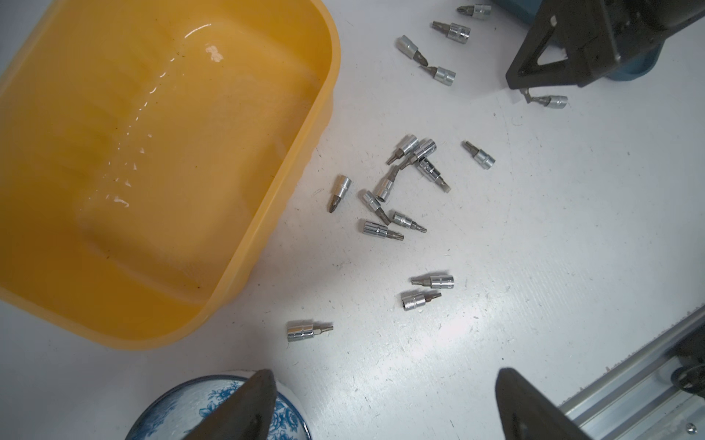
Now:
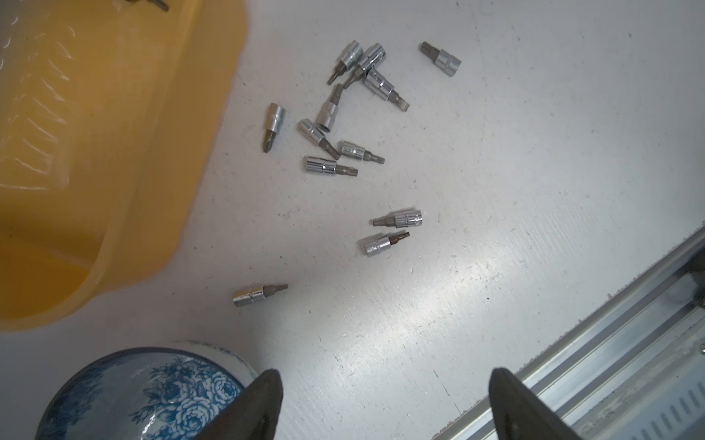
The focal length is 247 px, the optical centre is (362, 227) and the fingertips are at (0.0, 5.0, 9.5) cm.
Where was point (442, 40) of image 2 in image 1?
[481, 141]
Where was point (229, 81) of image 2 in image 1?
[310, 153]
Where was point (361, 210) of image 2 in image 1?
[402, 269]
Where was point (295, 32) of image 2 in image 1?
[365, 121]
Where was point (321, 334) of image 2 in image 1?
[355, 375]
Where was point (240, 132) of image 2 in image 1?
[311, 193]
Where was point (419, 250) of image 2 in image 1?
[447, 309]
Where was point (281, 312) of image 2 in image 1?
[323, 350]
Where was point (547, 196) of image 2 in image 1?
[557, 275]
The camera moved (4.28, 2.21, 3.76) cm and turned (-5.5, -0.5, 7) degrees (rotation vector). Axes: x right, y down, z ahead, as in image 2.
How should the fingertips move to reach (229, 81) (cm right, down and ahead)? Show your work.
Match in image 1: (310, 153)
Lens distortion: small
With the camera's turn undone = (310, 153) rotated by (5.5, 0.5, -7) degrees = (300, 134)
Shift in x = 300 − 229 = 71 px
Pixels from centre = 300 − 362 = -62 px
Depth = (focal length × move right − pixels from centre × move ahead) ÷ shift = (247 × 4.28 − (-62) × 3.76) ÷ 71 = (1057.16 − (-233.12)) ÷ 71 = 1290.28 ÷ 71 = 18.2 cm
Right of the camera ≈ -9.9 cm
Down from the camera ≈ -10.1 cm
Offset = (right, down, depth) − fingertips = (-9.9, -10.1, 18.2) − (0.0, 5.0, 9.5) = (-9.9, -15.1, 8.7) cm
Would closing now pinch that exact spot? no
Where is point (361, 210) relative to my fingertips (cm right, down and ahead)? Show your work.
Match in image 1: (402, 269)
Lens distortion: small
With the camera's turn undone = (402, 269) rotated by (5.5, 0.5, -7) degrees = (407, 240)
Shift in x = 407 − 361 = 46 px
Pixels from centre = 407 − 362 = 45 px
Depth = (focal length × move right − pixels from centre × move ahead) ÷ shift = (247 × 4.28 − 45 × 3.76) ÷ 46 = (1057.16 − 169.2) ÷ 46 = 887.96 ÷ 46 = 19.3 cm
Right of the camera = (x − centre x) × depth ÷ focal length = (361 − 362) × 19.3 ÷ 247 = -0.1 cm
Down from the camera = (y − centre y) × depth ÷ focal length = (210 − 227) × 19.3 ÷ 247 = -1.3 cm
Offset = (right, down, depth) − fingertips = (-0.1, -1.3, 19.3) − (0.0, 5.0, 9.5) = (-0.1, -6.3, 9.8) cm
Would closing now pinch that exact spot? no
